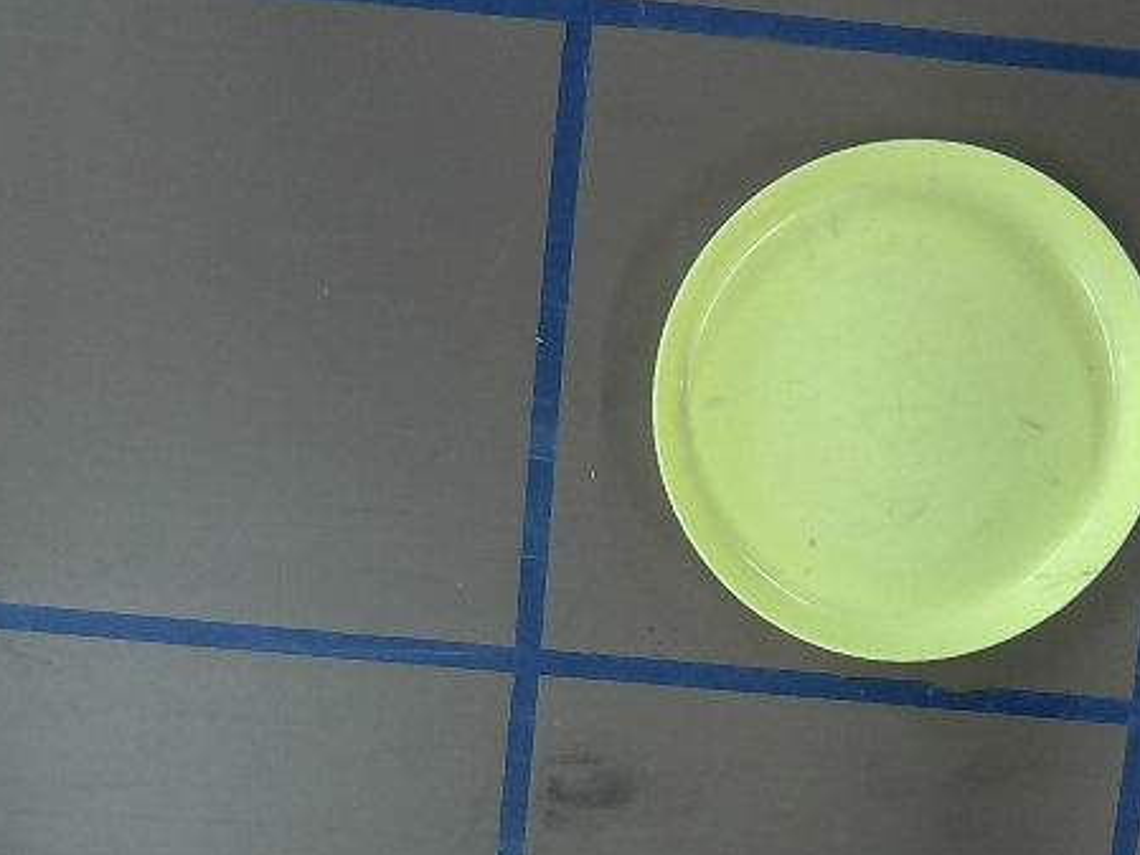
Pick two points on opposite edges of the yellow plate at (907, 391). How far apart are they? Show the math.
Actual size ~ 18.6 cm
Edges: (908, 140), (908, 658)
Size in pixels = 658 - 140 = 518 px
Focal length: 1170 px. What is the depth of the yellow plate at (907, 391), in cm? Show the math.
Distance = focal length * actual size / size in pixels = 1170 * 18.6 / 518 = 42.0 cm
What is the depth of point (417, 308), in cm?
43.0
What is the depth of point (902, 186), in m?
0.420
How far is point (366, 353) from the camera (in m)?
0.431
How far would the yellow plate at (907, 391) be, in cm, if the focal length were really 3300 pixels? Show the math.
Distance = focal length * actual size / size in pixels = 3300 * 18.6 / 518 = 118.5 cm
